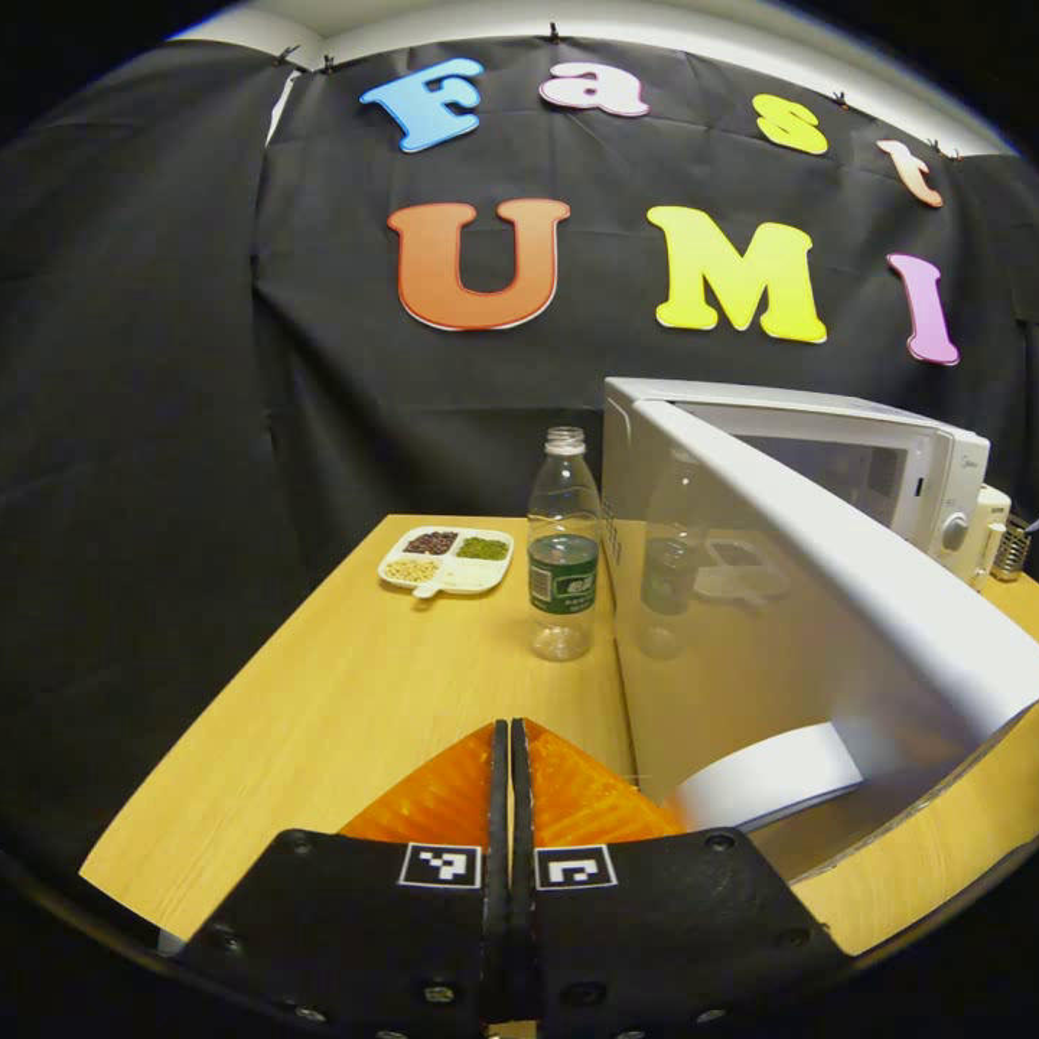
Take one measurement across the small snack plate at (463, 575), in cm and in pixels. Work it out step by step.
Real size ≈ 15.6 cm
Edge pixels: (381, 561), (510, 561)
Apparent size = 510 - 381 = 129 px
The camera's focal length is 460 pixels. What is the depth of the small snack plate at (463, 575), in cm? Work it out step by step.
Distance = focal length · real size / apparent size = 460 · 15.6 / 129 = 55.6 cm
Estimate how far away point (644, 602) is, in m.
0.297
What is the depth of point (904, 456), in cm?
32.4
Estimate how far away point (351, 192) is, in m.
0.551
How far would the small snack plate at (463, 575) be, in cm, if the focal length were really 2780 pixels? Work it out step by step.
Distance = focal length · real size / apparent size = 2780 · 15.6 / 129 = 336.2 cm
